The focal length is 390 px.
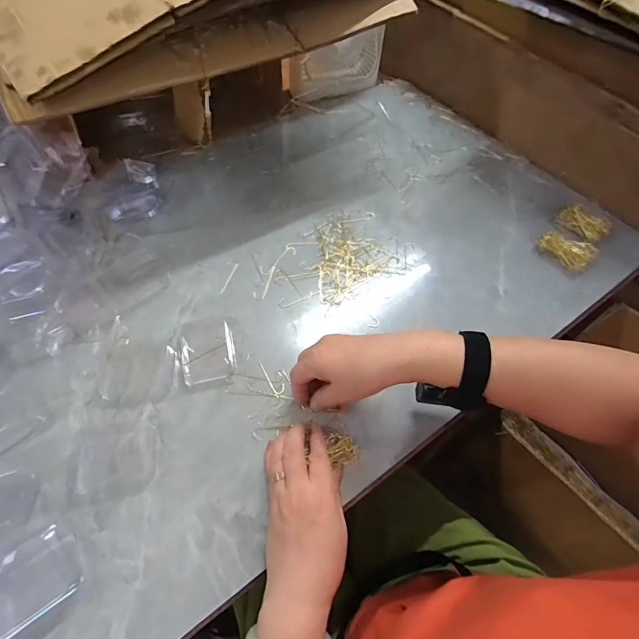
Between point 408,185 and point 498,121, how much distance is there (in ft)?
0.937

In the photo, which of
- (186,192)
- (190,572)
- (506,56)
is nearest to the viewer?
(190,572)

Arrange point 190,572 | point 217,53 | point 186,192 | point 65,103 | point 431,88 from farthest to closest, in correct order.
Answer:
point 431,88
point 186,192
point 217,53
point 65,103
point 190,572

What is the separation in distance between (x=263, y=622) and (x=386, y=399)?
0.913ft

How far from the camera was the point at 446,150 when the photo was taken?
73.2cm

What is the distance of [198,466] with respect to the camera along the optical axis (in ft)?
1.297

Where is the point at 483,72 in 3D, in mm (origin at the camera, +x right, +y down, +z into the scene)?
(310, -468, 740)

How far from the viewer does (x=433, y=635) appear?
287 mm

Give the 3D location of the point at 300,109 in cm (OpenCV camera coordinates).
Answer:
(-3.8, -42.0, 78.1)

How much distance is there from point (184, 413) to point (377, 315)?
0.261m

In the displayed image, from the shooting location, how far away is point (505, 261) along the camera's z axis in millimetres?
585

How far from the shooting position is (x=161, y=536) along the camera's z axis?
35.9 cm

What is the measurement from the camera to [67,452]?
39.6 cm

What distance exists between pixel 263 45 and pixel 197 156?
0.235 m

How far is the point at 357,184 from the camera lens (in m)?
0.652

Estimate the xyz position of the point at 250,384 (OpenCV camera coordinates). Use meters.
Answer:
(-0.079, 0.073, 0.446)

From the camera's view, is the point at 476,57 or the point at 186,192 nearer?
the point at 186,192

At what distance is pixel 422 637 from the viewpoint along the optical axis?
293mm

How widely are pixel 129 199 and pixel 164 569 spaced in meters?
0.483

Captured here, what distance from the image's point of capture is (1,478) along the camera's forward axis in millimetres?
376

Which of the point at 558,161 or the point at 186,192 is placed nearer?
the point at 186,192

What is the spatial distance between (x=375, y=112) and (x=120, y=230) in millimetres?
529
